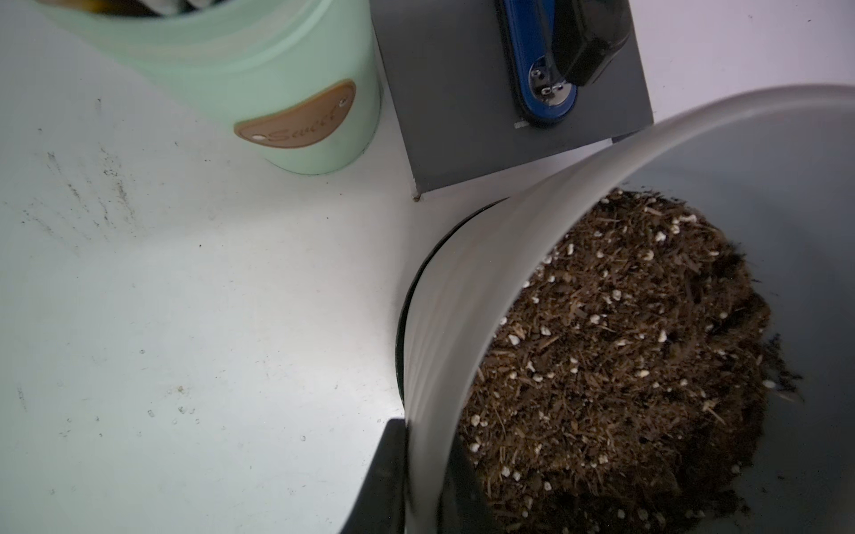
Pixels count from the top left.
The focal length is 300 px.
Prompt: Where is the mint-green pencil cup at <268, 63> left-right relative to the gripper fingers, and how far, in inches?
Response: 1.9in to the left

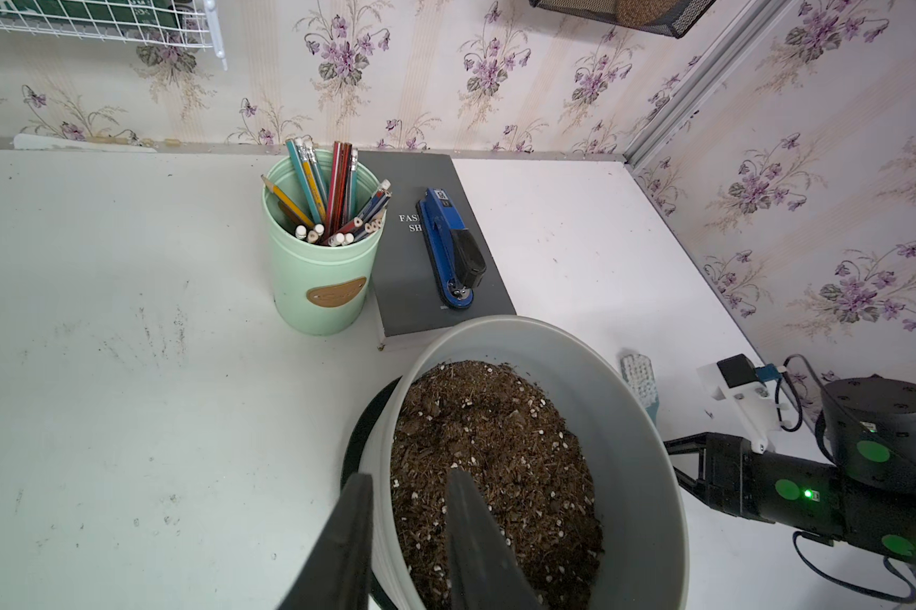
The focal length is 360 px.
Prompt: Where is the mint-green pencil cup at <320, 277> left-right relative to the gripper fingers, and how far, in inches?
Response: 3.1in to the left

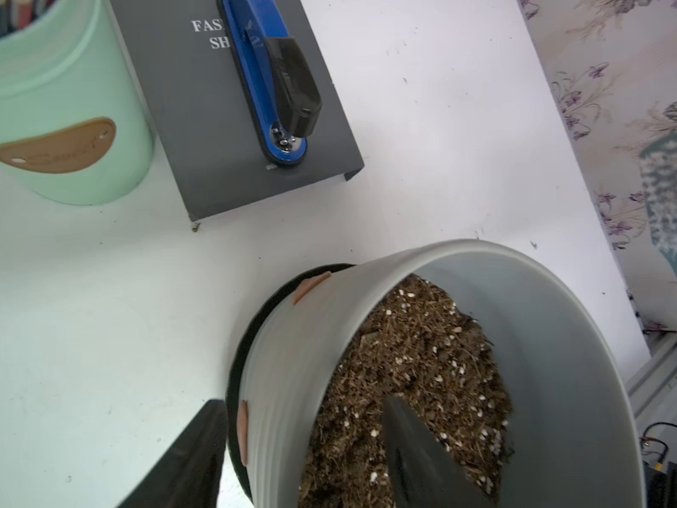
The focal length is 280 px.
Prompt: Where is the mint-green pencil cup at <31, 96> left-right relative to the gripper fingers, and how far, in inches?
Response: 4.6in to the left

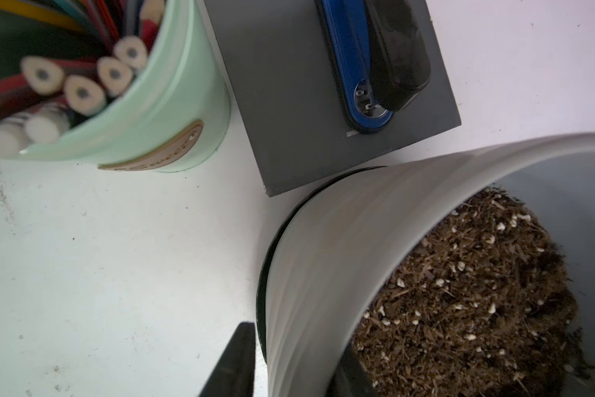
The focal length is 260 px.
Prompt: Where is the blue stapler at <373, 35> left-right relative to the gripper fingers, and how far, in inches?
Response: 1.9in to the right

